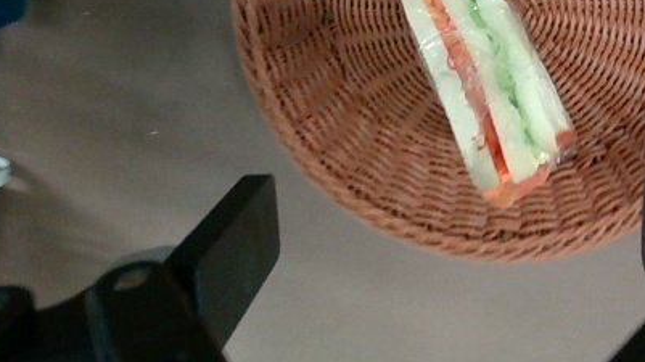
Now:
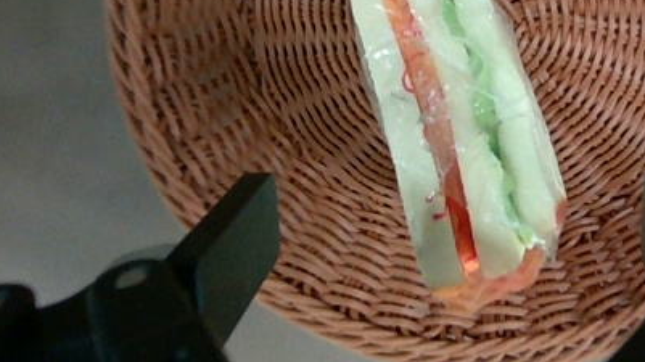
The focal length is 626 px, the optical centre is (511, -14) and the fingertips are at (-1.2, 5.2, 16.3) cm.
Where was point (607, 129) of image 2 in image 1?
[603, 79]
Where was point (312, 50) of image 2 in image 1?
[380, 45]
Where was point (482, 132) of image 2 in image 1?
[504, 91]
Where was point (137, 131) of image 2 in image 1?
[269, 117]
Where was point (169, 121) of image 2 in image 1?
[288, 107]
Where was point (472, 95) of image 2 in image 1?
[494, 68]
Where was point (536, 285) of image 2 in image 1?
[563, 196]
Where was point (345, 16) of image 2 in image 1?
[400, 18]
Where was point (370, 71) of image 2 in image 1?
[425, 58]
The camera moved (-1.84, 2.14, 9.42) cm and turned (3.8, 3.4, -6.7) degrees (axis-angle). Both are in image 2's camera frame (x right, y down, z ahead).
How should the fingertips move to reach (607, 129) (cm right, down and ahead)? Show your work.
Same point in image 1: (603, 79)
Lens distortion: small
With the camera's turn undone = (603, 79) rotated by (-3.8, -3.4, 6.7) degrees = (552, 129)
Shift in x = 552 - 607 = -55 px
Pixels from centre = 552 - 511 = 41 px
Depth = (focal length × move right - pixels from centre × move ahead) / shift = (626 × (-1.84) - 41 × 9.42) / (-55) = (-1151.84 - 386.22) / (-55) = -1538.06 / (-55) = 28.0 cm
Right of the camera = (x - centre x) × depth / focal length = (607 - 511) × 28.0 / 626 = 4.3 cm
Down from the camera = (y - centre y) × depth / focal length = (129 - (-14)) × 28.0 / 626 = 6.4 cm
Offset = (right, down, depth) - fingertips = (4.3, 6.4, 28.0) - (-1.2, 5.2, 16.3) = (5.5, 1.2, 11.7) cm
Is that point where the fingertips would close? no
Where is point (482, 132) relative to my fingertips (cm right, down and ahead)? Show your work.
Same point in image 1: (504, 91)
Lens distortion: small
With the camera's turn undone = (504, 91) rotated by (-3.8, -3.4, 6.7) degrees = (452, 131)
Shift in x = 452 - 482 = -30 px
Pixels from centre = 452 - 511 = -59 px
Depth = (focal length × move right - pixels from centre × move ahead) / shift = (626 × (-1.84) - (-59) × 9.42) / (-30) = (-1151.84 - (-555.78)) / (-30) = -596.06 / (-30) = 19.9 cm
Right of the camera = (x - centre x) × depth / focal length = (482 - 511) × 19.9 / 626 = -0.9 cm
Down from the camera = (y - centre y) × depth / focal length = (132 - (-14)) × 19.9 / 626 = 4.6 cm
Offset = (right, down, depth) - fingertips = (-0.9, 4.6, 19.9) - (-1.2, 5.2, 16.3) = (0.3, -0.6, 3.6) cm
Is that point where the fingertips would close? no
